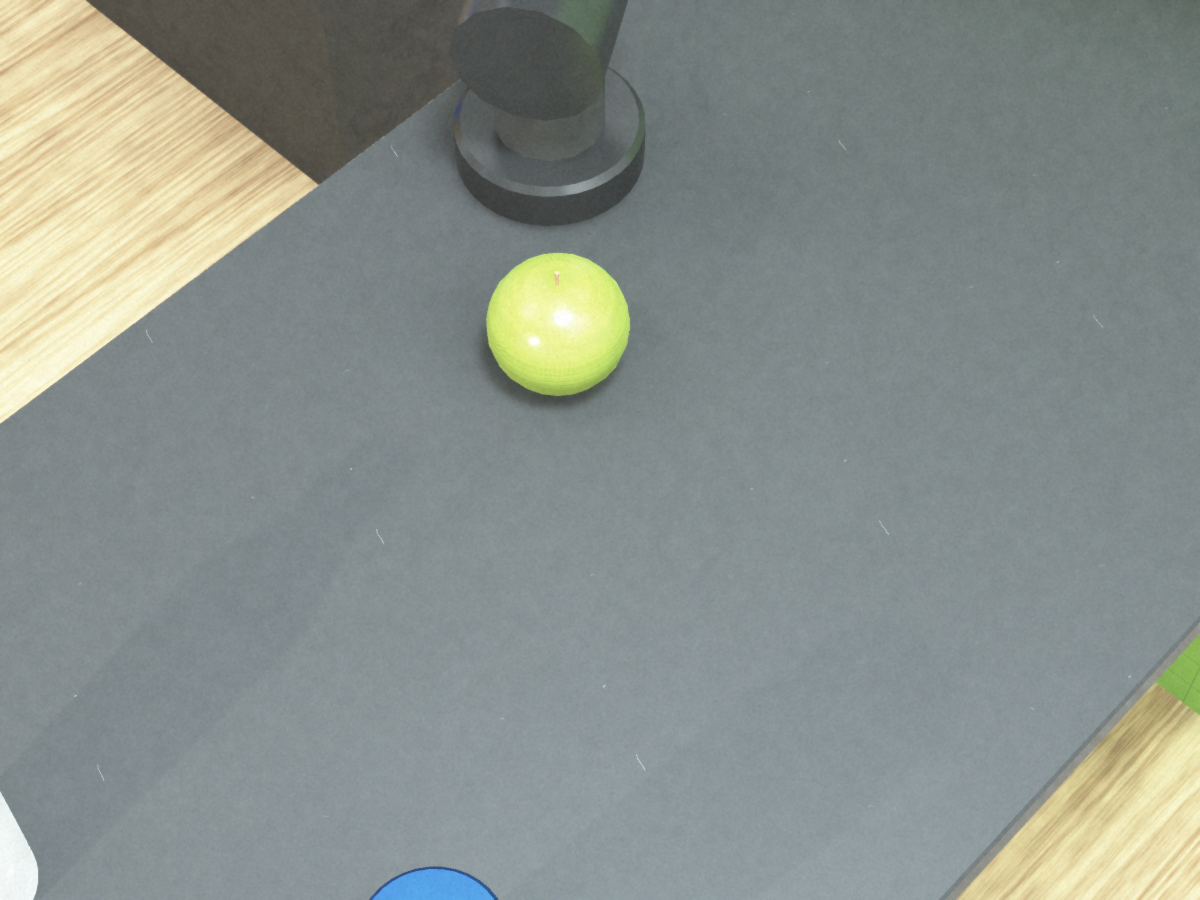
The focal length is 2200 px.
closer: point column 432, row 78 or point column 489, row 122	point column 489, row 122
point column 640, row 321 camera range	4.2 feet
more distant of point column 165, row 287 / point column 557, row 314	point column 165, row 287
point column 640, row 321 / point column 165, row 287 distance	3.9 feet
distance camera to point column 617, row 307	4.0 feet
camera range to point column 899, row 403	4.1 feet
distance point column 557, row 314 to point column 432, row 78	4.0 feet
